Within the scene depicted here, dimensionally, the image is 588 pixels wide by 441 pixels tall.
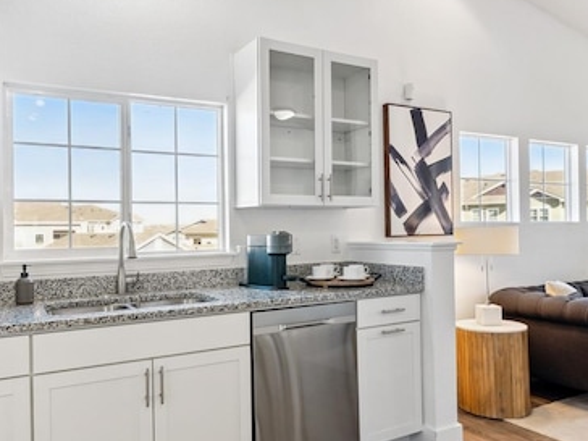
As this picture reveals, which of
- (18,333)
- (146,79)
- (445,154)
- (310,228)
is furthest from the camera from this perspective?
(445,154)

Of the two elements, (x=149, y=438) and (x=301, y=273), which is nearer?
(x=149, y=438)

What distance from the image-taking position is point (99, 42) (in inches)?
104

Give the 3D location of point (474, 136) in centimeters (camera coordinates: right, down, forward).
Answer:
(145, -68, 429)

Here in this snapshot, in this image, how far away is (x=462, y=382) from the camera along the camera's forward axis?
3479 millimetres

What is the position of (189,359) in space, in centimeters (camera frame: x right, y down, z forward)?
(-45, 60, 212)

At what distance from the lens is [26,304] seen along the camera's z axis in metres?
2.25

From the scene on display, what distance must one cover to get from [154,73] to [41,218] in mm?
1002

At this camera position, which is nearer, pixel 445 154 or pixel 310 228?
pixel 310 228

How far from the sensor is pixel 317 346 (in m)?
2.47

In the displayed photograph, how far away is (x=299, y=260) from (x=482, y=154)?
2.07m

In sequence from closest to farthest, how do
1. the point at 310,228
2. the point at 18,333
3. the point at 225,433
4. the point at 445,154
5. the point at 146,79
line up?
the point at 18,333, the point at 225,433, the point at 146,79, the point at 310,228, the point at 445,154

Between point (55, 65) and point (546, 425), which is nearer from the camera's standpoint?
point (55, 65)

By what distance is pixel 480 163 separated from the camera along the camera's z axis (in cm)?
436

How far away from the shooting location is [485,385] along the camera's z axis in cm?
334

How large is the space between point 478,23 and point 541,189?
5.20 ft

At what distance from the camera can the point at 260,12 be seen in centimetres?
319

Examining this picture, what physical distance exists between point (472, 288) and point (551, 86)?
2.09m

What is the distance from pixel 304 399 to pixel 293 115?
158cm

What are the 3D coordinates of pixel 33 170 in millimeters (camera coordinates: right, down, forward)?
(-1336, -255, 2486)

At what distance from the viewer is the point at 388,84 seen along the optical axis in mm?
3722

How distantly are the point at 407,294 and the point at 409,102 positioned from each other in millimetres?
1635

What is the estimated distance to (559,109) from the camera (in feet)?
15.9
